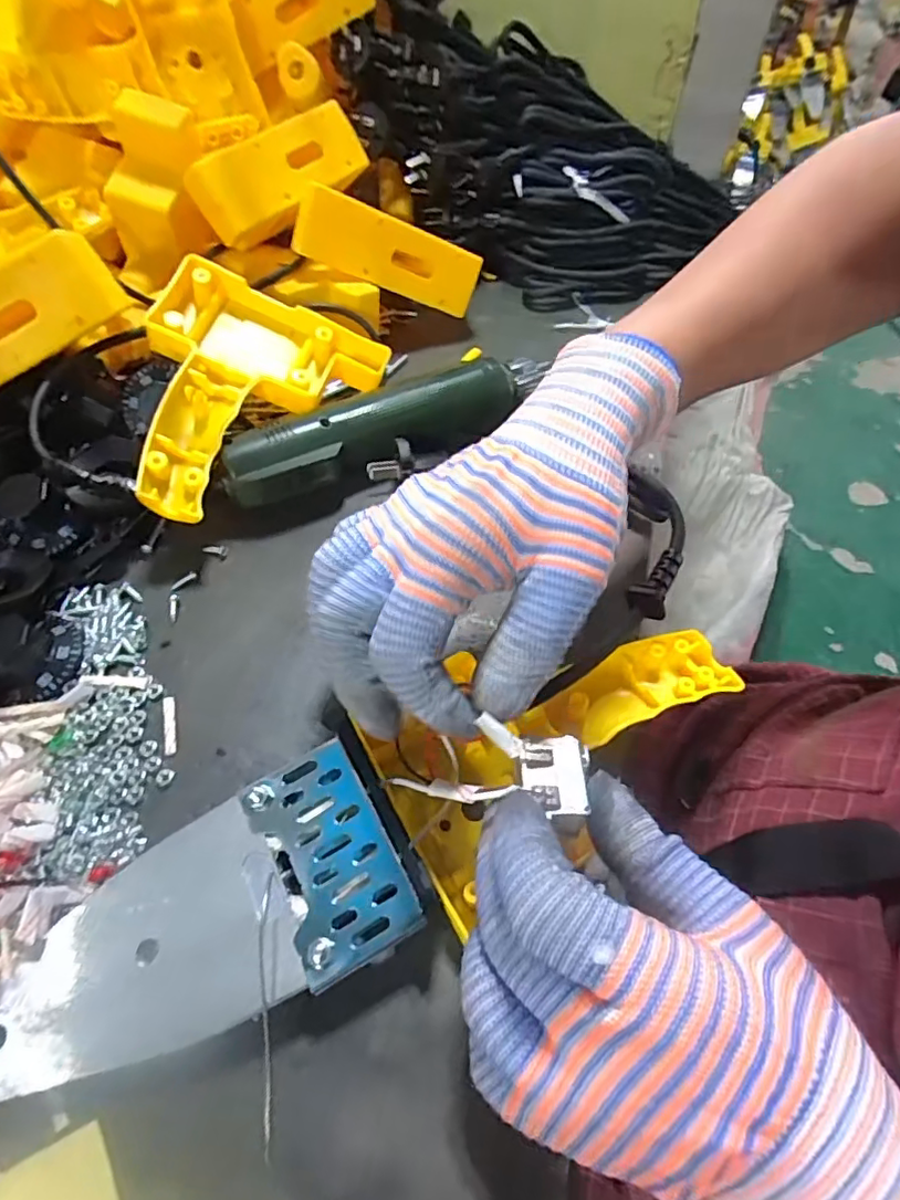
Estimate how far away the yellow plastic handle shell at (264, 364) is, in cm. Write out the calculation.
Edges: (281, 302), (172, 521)
Physical size ≈ 14.1 cm
Size in pixels = √((281 - 172)² + (521 - 302)²) = 245 px
Focal length ≈ 610 px
Depth = focal length × physical size / size in pixels = 610 × 14.1 / 245 = 35.1 cm
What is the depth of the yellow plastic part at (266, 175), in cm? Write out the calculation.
Edges: (204, 218), (355, 132)
Physical size ≈ 11.4 cm
Size in pixels = √((355 - 204)² + (218 - 132)²) = 174 px
Depth = focal length × physical size / size in pixels = 610 × 11.4 / 174 = 40.0 cm
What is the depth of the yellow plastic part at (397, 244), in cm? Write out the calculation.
Edges: (296, 215), (475, 288)
Physical size ≈ 13.2 cm
Size in pixels = √((475 - 296)² + (288 - 215)²) = 193 px
Depth = focal length × physical size / size in pixels = 610 × 13.2 / 193 = 41.7 cm
